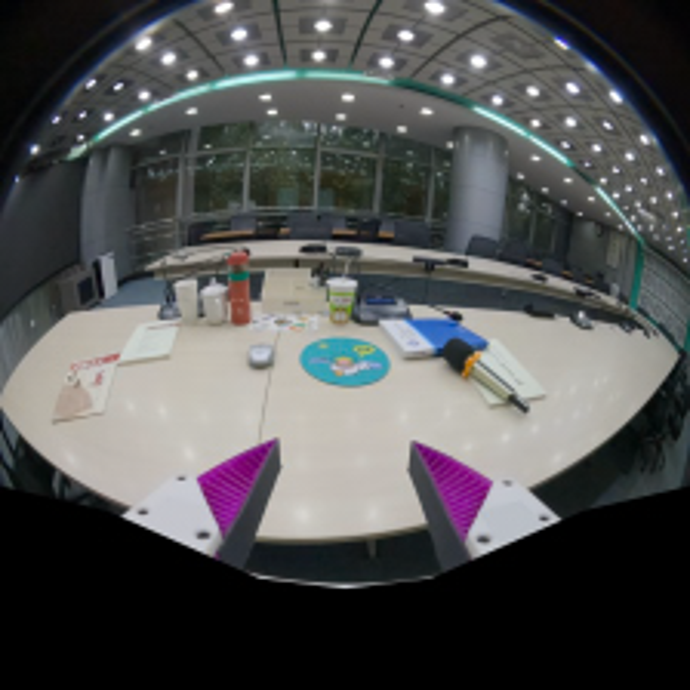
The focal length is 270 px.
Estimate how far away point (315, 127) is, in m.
4.03
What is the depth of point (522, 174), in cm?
447.1
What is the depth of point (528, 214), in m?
5.46
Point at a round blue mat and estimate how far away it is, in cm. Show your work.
Location: (346, 361)
Endpoints: (300, 361), (389, 361)
Apparent size = 389 - 300 = 89 px
Actual size: about 22.0 cm
Distance = focal length * actual size / apparent size = 270 * 22.0 / 89 = 66.7 cm
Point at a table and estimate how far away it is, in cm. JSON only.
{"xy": [186, 417], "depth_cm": 43.2}
